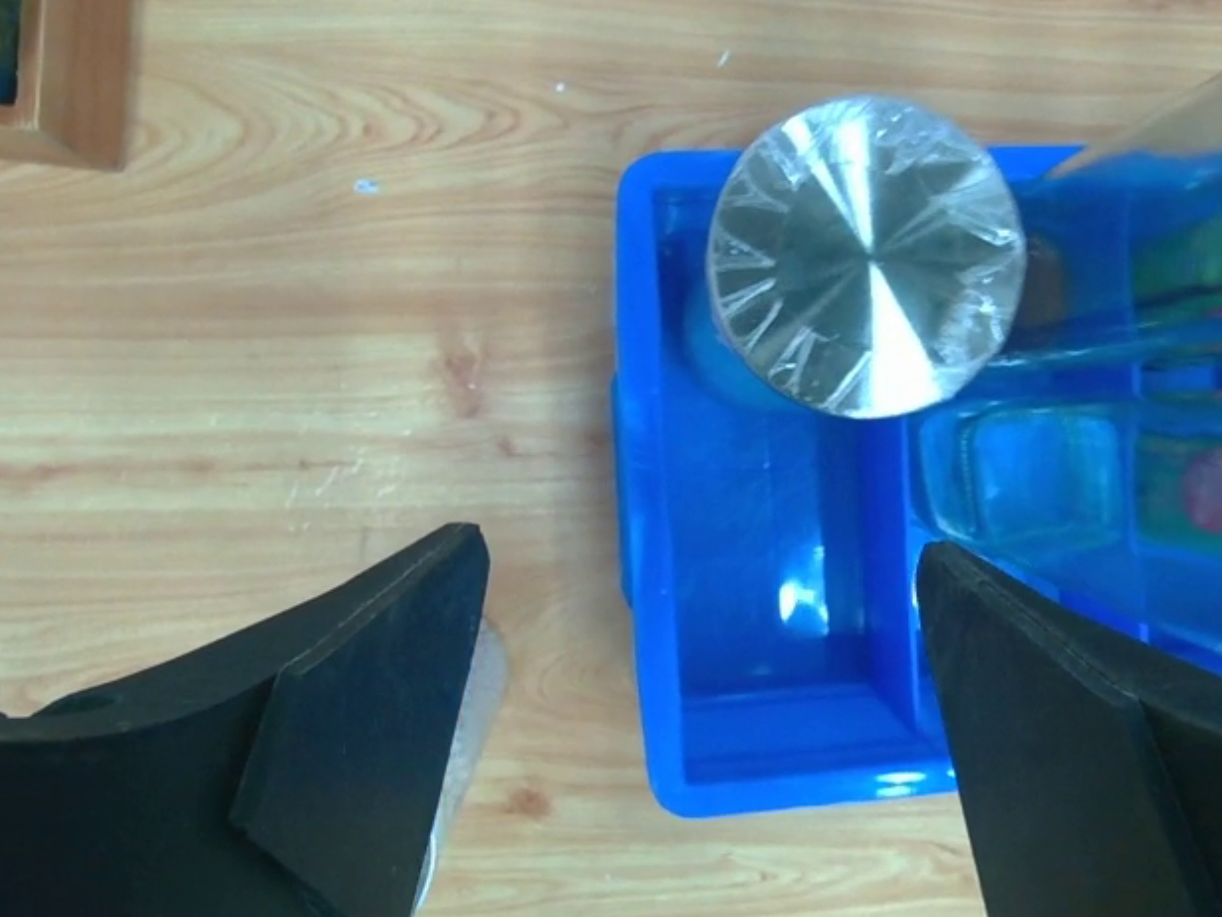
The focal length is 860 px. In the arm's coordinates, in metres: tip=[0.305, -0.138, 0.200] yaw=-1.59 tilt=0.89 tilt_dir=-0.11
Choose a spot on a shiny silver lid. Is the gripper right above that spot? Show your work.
Shiny silver lid: at (863, 231)
Going straight down, the gripper lands at: (664, 515)
Error right in the picture ≈ 0.037 m
Error up in the picture ≈ 0.065 m
Picture right, in the arm's axes = (cos(yaw), sin(yaw)) = (cos(-1.59), sin(-1.59)) = (-0.019, -1.000)
Picture up, in the arm's axes = (-sin(yaw), cos(yaw)) = (1.000, -0.019)
Move = error right × picture right + error up × picture up = 0.037 × (-0.019, -1.000) + 0.065 × (1.000, -0.019) = (0.064, -0.038) m
New position = tip + move = (0.305, -0.138) + (0.064, -0.038) = (0.369, -0.176) m
Length of the move = √(0.064² + (-0.038)²) = 0.074 m
Lined up (within 0.02 m)? 0.074 ≥ 0.02, so no
